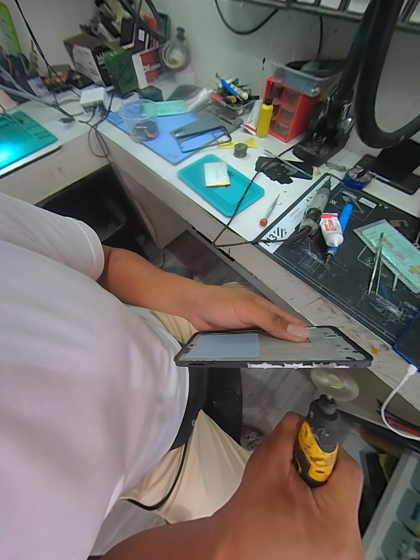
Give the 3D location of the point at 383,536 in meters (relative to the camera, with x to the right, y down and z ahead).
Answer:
(0.515, 0.761, 0.529)

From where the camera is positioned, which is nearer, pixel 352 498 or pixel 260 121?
pixel 352 498

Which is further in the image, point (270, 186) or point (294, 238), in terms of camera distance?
point (270, 186)

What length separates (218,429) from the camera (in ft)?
1.56

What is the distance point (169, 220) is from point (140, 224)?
247 millimetres

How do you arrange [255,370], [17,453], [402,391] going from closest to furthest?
[17,453]
[402,391]
[255,370]

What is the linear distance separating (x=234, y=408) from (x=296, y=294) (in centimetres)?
40.4

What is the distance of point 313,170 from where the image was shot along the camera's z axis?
508 mm

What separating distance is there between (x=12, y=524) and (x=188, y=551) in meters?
0.17

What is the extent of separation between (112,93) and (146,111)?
0.659 ft

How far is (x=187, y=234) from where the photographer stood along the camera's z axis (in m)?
1.26

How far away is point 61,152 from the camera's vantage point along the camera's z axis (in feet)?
1.87

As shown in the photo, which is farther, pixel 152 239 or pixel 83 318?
pixel 152 239

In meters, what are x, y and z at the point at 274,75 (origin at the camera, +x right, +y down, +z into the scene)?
(0.170, -0.544, 0.475)

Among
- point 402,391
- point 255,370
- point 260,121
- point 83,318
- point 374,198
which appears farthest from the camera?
point 255,370

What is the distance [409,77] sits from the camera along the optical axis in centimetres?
38.3

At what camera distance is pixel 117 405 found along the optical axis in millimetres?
190

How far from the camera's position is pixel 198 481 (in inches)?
14.19

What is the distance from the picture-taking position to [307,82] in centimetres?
45.0

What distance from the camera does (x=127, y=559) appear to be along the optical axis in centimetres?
20.2

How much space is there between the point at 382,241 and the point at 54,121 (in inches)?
39.83

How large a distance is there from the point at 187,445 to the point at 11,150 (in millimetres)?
968

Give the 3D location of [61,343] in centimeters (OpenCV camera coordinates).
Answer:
(-12.6, 5.4, 15.2)
